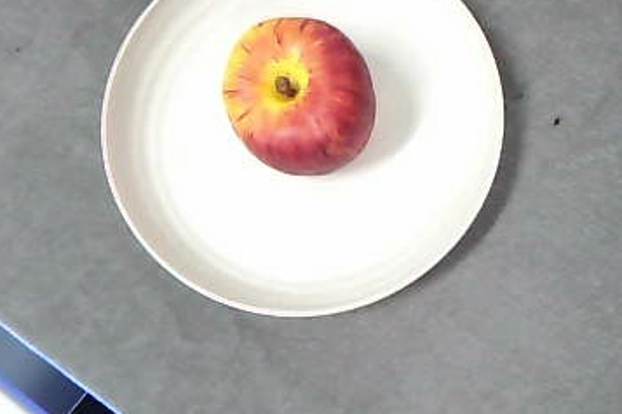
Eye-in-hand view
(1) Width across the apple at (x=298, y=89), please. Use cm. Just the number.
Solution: 6.9
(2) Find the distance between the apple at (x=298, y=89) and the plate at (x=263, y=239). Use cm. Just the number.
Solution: 8.0
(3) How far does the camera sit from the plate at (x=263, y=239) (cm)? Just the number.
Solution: 39.8
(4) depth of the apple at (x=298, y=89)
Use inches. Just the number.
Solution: 14.1
